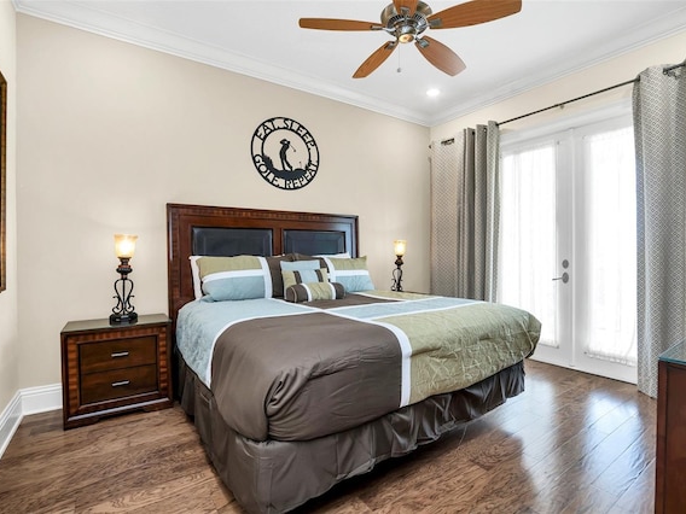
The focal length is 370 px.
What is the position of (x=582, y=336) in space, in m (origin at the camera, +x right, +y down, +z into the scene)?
(2.30, 0.76, 3.43)

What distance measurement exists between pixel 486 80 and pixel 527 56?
517mm

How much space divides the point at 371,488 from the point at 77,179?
9.54ft

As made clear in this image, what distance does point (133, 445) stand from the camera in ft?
7.23

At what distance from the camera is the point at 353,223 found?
421cm

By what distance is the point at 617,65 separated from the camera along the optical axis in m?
3.07

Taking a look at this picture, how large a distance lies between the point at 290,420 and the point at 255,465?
23cm

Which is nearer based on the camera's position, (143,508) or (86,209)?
(143,508)

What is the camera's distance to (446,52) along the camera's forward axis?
2.34 m

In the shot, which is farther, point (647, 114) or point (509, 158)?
point (509, 158)

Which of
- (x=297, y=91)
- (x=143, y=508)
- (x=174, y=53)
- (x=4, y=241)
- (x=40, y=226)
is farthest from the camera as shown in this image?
(x=297, y=91)

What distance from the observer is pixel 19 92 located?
105 inches

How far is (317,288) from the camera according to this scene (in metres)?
2.96

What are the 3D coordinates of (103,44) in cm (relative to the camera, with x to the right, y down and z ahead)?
(-185, -165, 294)

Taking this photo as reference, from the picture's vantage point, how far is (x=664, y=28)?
2764 millimetres

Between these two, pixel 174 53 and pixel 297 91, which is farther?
pixel 297 91

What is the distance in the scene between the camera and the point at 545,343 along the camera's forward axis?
147 inches

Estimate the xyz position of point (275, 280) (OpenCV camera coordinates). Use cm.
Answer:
(-56, 20, 314)

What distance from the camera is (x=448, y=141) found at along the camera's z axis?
4416mm

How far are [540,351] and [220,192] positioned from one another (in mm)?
3576

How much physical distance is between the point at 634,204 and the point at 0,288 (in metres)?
4.54

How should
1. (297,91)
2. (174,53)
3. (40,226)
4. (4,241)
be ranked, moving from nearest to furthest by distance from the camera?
1. (4,241)
2. (40,226)
3. (174,53)
4. (297,91)

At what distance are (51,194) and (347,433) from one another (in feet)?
8.85
